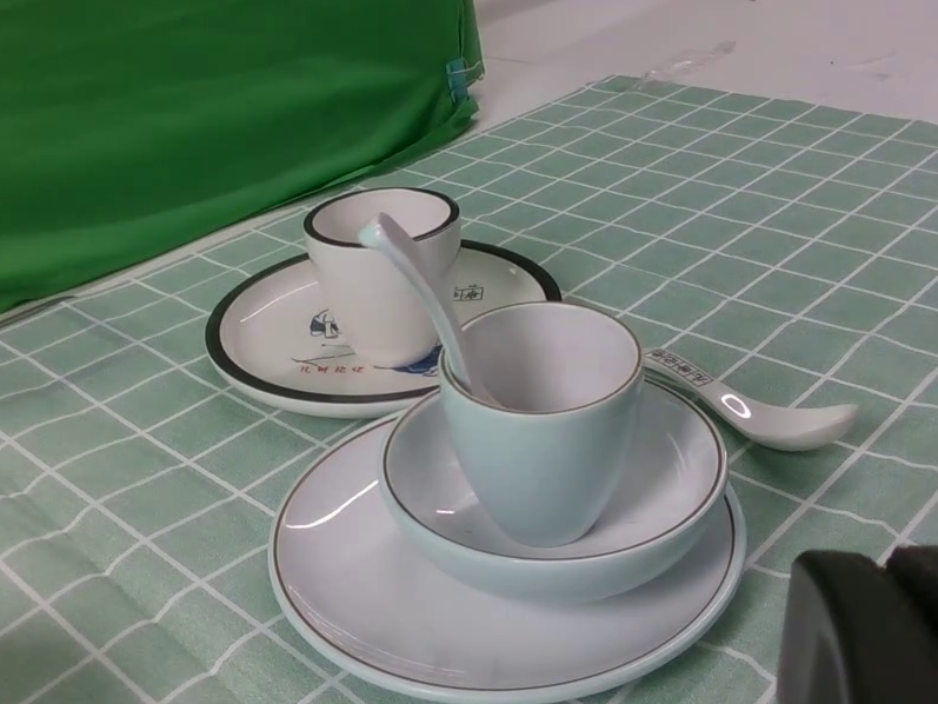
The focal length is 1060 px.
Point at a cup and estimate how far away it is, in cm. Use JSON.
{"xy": [539, 444], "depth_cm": 35.9}
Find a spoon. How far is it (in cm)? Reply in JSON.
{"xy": [790, 430], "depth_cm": 45.6}
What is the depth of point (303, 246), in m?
0.704
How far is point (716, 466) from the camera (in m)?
0.383
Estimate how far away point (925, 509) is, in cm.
42.8
